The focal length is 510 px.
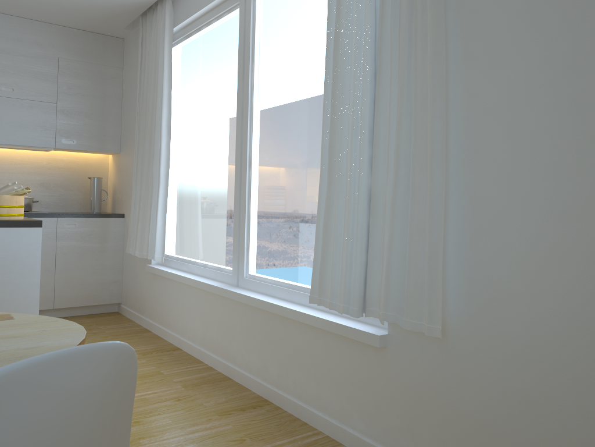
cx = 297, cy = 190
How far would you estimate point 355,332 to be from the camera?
87.1 inches

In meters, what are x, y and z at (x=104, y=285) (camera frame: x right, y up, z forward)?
(-1.81, -0.89, 4.85)

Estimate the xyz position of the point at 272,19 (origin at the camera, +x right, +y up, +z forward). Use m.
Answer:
(-0.15, 1.04, 3.11)

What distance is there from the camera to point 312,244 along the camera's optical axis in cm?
271

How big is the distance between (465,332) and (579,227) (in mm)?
551

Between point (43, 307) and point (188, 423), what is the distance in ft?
8.74

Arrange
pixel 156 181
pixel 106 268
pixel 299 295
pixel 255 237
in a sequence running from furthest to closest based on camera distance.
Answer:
pixel 106 268, pixel 156 181, pixel 255 237, pixel 299 295

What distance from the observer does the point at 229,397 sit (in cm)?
285

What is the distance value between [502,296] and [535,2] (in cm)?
96

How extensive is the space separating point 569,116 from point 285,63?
176cm

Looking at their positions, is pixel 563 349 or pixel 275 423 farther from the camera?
pixel 275 423

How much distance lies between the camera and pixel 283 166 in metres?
2.95

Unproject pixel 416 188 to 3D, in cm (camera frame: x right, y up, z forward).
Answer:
(45, 1, 194)

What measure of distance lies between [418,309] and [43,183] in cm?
437

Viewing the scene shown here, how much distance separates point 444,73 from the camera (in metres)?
1.87

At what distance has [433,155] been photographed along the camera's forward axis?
1.87 m

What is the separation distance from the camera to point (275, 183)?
3.02m

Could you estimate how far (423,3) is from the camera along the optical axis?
1961 mm

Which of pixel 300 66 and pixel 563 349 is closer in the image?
pixel 563 349

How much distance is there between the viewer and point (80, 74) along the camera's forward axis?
4.92m

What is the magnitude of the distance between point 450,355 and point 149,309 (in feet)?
10.1

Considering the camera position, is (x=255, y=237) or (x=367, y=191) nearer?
(x=367, y=191)

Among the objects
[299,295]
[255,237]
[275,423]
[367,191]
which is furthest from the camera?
[255,237]
